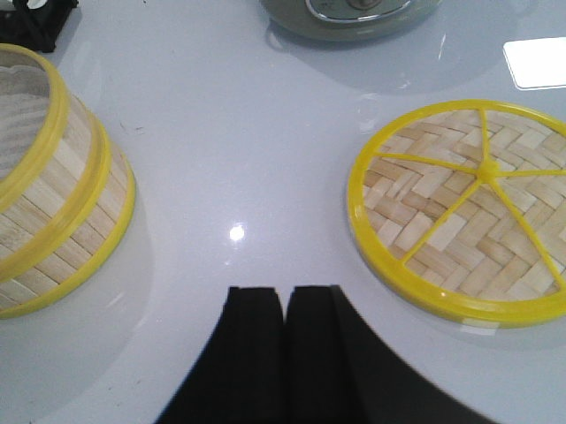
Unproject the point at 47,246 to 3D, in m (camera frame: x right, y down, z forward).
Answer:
(-0.185, 0.036, 0.349)

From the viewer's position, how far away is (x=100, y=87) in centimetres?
55.7

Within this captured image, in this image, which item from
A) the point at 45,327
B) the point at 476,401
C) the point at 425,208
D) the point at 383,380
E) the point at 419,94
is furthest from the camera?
the point at 419,94

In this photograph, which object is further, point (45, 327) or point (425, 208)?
point (45, 327)

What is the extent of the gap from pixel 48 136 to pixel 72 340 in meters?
0.172

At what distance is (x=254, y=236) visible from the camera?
1.316ft

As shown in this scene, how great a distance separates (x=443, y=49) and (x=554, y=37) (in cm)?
11.9

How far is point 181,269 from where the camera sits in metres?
0.393

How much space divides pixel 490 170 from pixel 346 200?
4.85 inches

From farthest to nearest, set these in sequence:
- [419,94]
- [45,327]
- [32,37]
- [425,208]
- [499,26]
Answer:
[32,37], [499,26], [419,94], [45,327], [425,208]

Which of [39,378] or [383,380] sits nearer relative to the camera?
[383,380]

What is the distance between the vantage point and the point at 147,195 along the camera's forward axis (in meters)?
0.447

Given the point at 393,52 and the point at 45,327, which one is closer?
the point at 45,327

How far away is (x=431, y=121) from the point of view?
0.416 meters

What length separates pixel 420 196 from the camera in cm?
36.2

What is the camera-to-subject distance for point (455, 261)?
332 millimetres

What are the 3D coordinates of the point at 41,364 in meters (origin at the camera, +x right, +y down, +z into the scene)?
(-0.198, 0.135, 0.364)

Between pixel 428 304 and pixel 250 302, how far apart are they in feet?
0.851

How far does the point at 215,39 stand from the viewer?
0.577m

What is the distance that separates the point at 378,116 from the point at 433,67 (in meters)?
0.093

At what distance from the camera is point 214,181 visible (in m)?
0.444

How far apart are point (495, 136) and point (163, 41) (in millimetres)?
435

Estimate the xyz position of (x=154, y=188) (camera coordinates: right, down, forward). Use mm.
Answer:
(-130, -13, 451)
